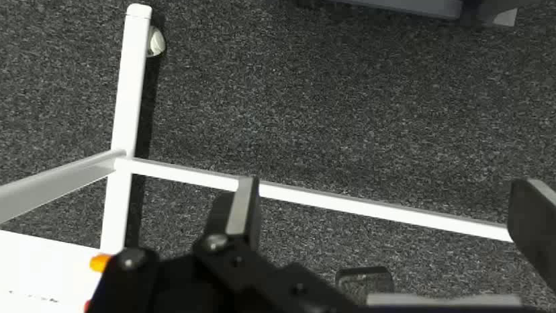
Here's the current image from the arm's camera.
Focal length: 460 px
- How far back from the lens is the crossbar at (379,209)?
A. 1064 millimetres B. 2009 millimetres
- A
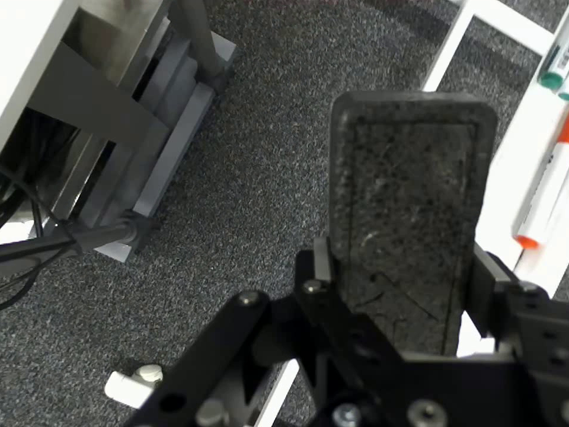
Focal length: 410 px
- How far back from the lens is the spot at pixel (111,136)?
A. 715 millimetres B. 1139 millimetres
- A
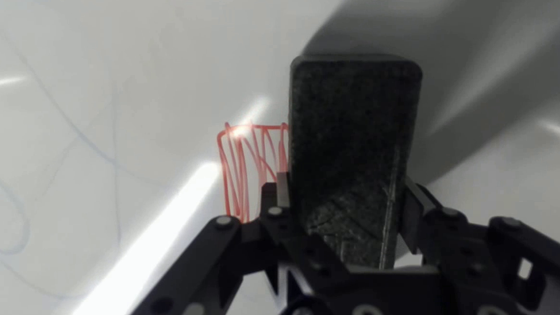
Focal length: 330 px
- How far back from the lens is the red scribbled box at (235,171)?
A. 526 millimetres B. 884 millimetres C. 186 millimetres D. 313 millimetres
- C
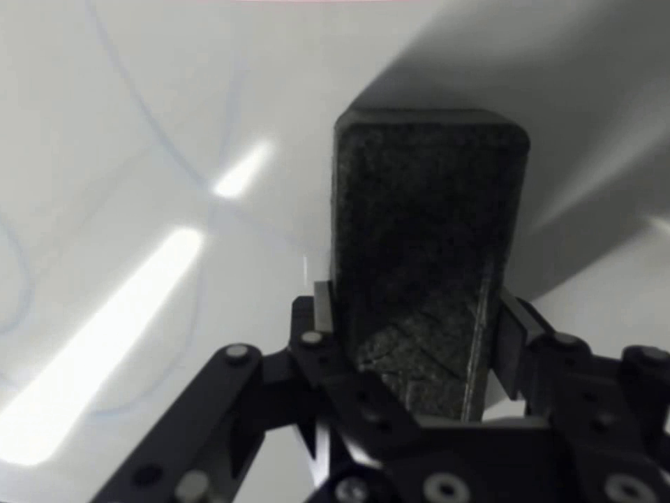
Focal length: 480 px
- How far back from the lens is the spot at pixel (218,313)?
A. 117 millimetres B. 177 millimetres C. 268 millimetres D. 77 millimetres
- B
